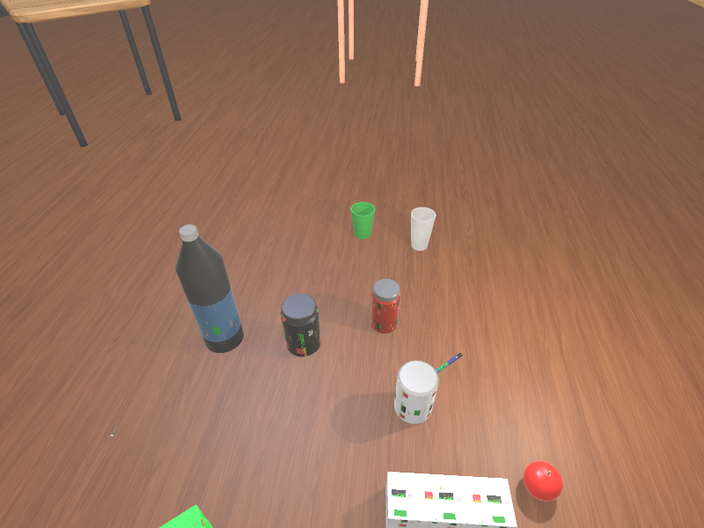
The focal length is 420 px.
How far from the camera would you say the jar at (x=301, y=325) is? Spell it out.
eighty-five centimetres
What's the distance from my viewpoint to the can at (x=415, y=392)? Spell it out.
seventy-four centimetres
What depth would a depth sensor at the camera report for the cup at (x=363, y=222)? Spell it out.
one hundred seventeen centimetres
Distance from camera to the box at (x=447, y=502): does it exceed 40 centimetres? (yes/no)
yes
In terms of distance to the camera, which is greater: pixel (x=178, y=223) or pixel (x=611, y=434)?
pixel (x=178, y=223)
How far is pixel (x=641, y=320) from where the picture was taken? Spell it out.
ninety-nine centimetres
